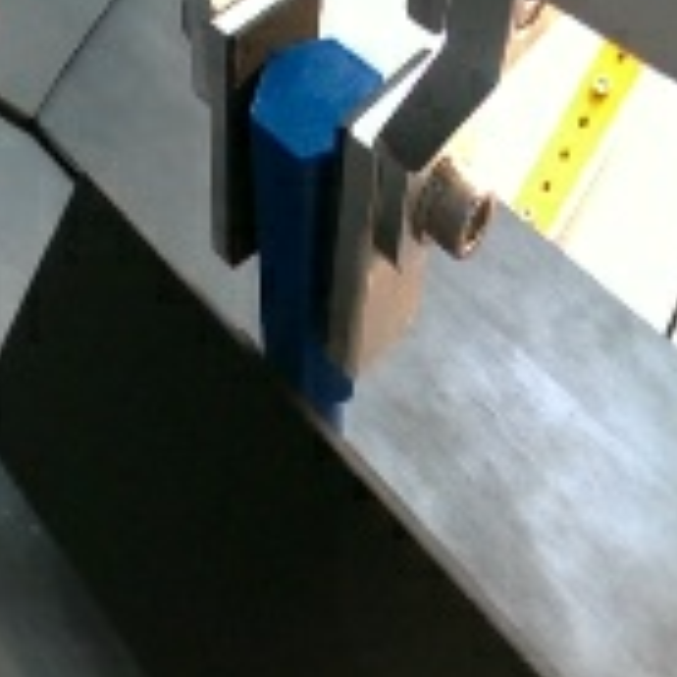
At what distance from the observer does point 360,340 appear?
134 mm

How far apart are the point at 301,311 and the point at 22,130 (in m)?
0.402

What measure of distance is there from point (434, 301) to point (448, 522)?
112mm

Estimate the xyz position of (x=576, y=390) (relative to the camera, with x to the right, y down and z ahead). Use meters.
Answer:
(0.126, 0.021, 0.425)

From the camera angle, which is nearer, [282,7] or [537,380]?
[282,7]

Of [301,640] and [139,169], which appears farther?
[139,169]

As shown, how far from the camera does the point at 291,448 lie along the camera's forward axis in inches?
5.27

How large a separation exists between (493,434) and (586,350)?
0.076 m

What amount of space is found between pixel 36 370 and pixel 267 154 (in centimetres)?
6.5

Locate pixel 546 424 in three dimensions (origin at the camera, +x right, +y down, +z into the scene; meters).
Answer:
(0.107, 0.034, 0.409)

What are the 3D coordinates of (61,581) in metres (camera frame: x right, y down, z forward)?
(-0.053, 0.035, 0.142)

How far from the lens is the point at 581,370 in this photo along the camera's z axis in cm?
43.2

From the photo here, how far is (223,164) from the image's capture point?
0.448ft

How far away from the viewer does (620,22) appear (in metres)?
0.069

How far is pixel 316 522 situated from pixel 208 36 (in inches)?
2.50

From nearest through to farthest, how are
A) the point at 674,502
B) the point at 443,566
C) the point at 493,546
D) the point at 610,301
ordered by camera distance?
the point at 443,566, the point at 493,546, the point at 674,502, the point at 610,301

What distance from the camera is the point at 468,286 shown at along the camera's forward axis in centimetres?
45.6

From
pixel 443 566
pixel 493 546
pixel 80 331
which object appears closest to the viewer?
pixel 443 566

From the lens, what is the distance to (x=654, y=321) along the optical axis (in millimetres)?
595

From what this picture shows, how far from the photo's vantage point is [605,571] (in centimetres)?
36.5

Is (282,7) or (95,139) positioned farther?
(95,139)

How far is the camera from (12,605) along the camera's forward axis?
12.5 centimetres

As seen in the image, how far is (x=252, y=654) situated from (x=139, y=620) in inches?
0.97
